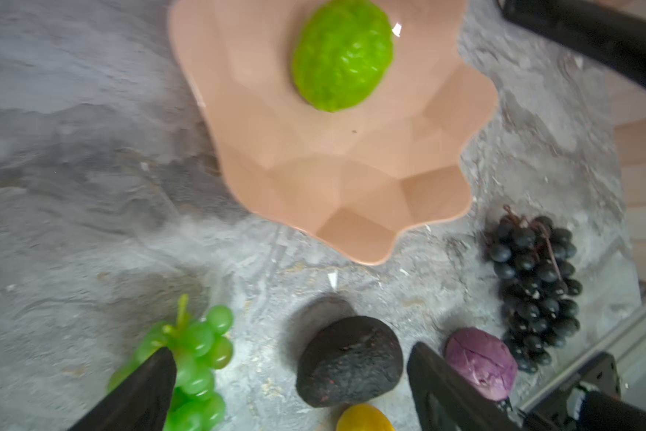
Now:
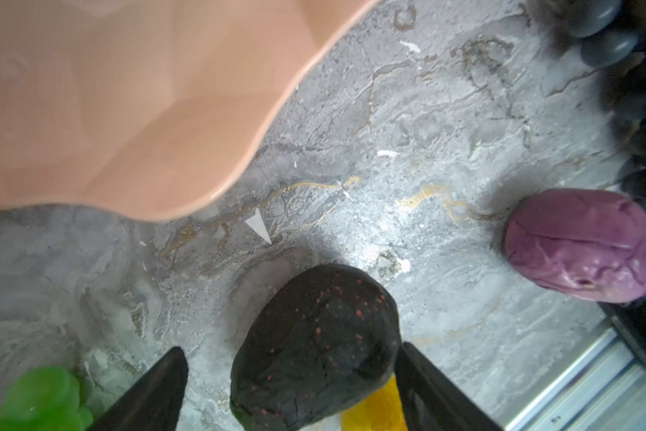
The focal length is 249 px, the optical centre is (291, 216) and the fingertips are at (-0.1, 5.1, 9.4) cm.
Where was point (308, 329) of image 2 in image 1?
[367, 342]
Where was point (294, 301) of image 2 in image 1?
[357, 327]
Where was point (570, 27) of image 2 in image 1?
[492, 254]
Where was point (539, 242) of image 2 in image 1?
[465, 351]
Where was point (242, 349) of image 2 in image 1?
[310, 347]
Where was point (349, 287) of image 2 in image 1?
[387, 330]
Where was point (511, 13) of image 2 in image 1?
[469, 234]
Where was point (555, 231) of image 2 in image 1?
[473, 347]
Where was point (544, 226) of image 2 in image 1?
[468, 343]
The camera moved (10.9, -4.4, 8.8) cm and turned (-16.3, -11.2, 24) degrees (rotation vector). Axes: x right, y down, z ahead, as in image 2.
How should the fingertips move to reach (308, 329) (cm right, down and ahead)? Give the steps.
In image 1: (367, 342)
Lens distortion: small
With the camera's turn undone = (367, 342) rotated by (16.3, 11.2, -24) degrees = (447, 221)
Parallax in x = 447 − 308 = 139 px
Pixels from centre = 447 − 291 = 156 px
Depth = (focal length × move right − pixels from centre × move ahead) / parallax = (249 × 10.9 − 156 × 8.8) / 139 = (2714.1 − 1372.8) / 139 = 1341.3 / 139 = 9.6 cm
Right of the camera ≈ 0.7 cm
Down from the camera ≈ 4.1 cm
From the fingertips = (right, down, depth) − fingertips = (0.7, 4.1, 9.6) − (-0.1, 5.1, 9.4) = (0.8, -1.0, 0.2) cm
Between the fingers? maybe
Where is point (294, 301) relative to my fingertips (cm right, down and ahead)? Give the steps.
In image 1: (357, 327)
Lens distortion: small
With the camera's turn undone = (357, 327) rotated by (16.3, 11.2, -24) degrees = (432, 211)
Parallax in x = 432 − 294 = 138 px
Pixels from centre = 432 − 291 = 141 px
Depth = (focal length × move right − pixels from centre × move ahead) / parallax = (249 × 10.9 − 141 × 8.8) / 138 = (2714.1 − 1240.8) / 138 = 1473.3 / 138 = 10.7 cm
Right of the camera ≈ 0.2 cm
Down from the camera ≈ 3.4 cm
From the fingertips = (right, down, depth) − fingertips = (0.2, 3.4, 10.7) − (-0.1, 5.1, 9.4) = (0.3, -1.7, 1.3) cm
Between the fingers? no
